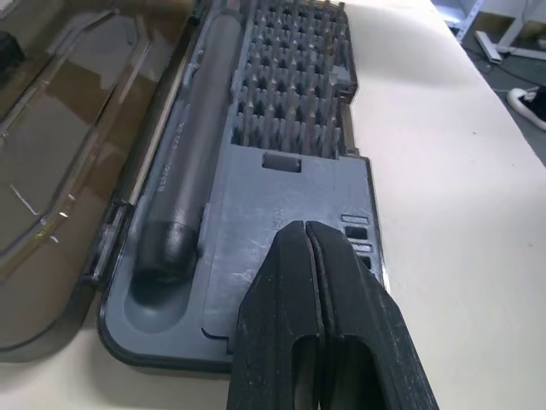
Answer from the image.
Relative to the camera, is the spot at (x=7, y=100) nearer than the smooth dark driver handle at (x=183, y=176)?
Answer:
no
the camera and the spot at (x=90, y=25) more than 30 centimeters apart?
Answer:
no
